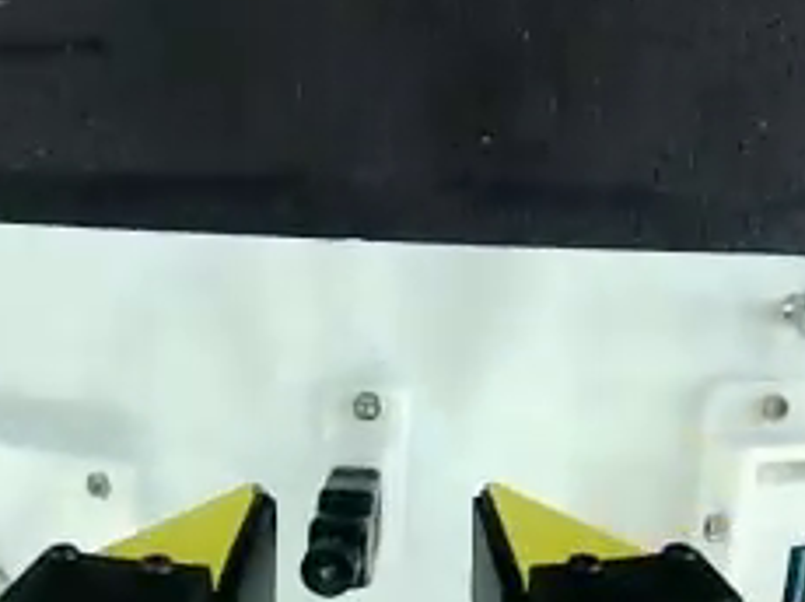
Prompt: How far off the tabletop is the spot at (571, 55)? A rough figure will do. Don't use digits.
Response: Zero centimetres.

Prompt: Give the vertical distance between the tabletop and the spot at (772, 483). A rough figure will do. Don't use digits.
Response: Three centimetres.

